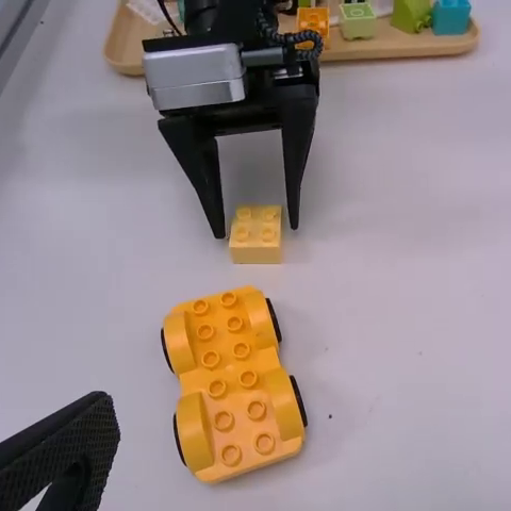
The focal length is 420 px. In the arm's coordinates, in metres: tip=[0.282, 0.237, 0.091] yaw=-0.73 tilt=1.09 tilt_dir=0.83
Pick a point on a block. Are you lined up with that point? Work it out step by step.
Block: at (256, 226)
Where the gripper would land if it went straight down: (312, 494)
Error right in the picture: about -0.036 m
Error up in the picture: about 0.149 m
Picture right, in the arm's axes = (cos(yaw), sin(yaw)) = (cos(-0.73), sin(-0.73)) = (0.745, -0.667)
Picture up, in the arm's axes = (-sin(yaw), cos(yaw)) = (0.667, 0.745)
Move = error right * picture right + error up * picture up = -0.036 * (0.745, -0.667) + 0.149 * (0.667, 0.745) = (0.073, 0.135) m
New position = tip + move = (0.282, 0.237) + (0.073, 0.135) = (0.355, 0.372) m
Distance to move = sqrt(0.073^2 + 0.135^2) = 0.153 m
Lined up (within 0.02 m)? 0.153 >= 0.02, so no
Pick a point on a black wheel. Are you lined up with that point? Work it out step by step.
Black wheel: at (296, 391)
Where the gripper would land if it went straight down: (312, 494)
Error right in the picture: about -0.009 m
Error up in the picture: about 0.043 m
Picture right, in the arm's axes = (cos(yaw), sin(yaw)) = (cos(-0.73), sin(-0.73)) = (0.745, -0.667)
Picture up, in the arm's axes = (-sin(yaw), cos(yaw)) = (0.667, 0.745)
Move = error right * picture right + error up * picture up = -0.009 * (0.745, -0.667) + 0.043 * (0.667, 0.745) = (0.022, 0.038) m
New position = tip + move = (0.282, 0.237) + (0.022, 0.038) = (0.304, 0.275) m
Distance to move = sqrt(0.022^2 + 0.038^2) = 0.044 m
Lined up (within 0.02 m)? 0.044 >= 0.02, so no
